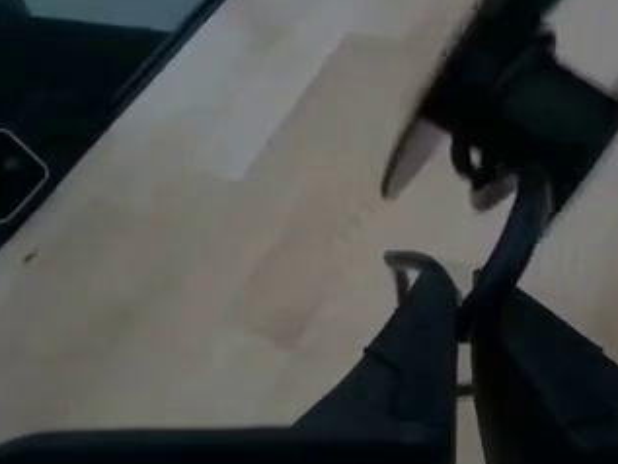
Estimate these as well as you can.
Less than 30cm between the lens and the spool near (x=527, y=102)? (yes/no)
yes
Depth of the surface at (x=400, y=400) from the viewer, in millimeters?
64
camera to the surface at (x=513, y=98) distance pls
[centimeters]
13.1
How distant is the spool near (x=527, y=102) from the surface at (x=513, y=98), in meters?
0.003
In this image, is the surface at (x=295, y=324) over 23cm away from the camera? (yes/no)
yes
